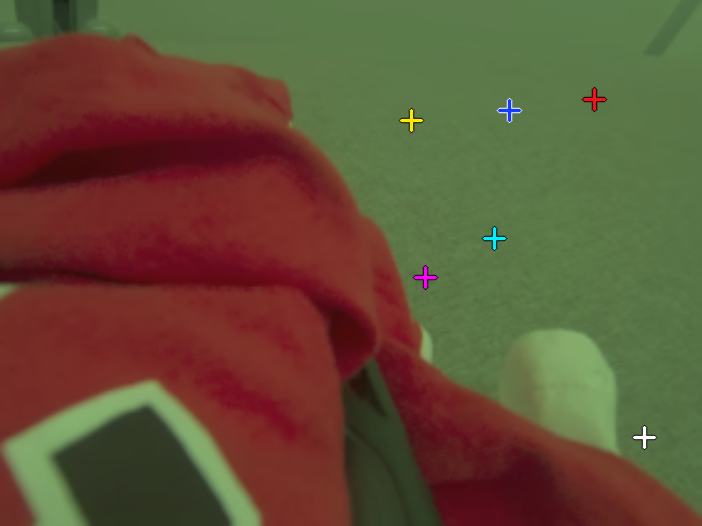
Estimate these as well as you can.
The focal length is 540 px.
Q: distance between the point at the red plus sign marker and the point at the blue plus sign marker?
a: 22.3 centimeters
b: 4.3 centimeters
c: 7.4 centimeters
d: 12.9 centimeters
c

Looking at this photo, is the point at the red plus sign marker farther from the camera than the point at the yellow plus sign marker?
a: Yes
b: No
a

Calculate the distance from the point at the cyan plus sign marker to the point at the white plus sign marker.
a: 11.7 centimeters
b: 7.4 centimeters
b

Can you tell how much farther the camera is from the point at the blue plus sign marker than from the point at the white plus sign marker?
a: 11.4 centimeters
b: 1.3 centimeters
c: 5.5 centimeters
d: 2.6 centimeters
a

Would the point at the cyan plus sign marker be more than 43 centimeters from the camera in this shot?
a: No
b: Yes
a

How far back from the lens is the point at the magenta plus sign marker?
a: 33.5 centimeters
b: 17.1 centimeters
b

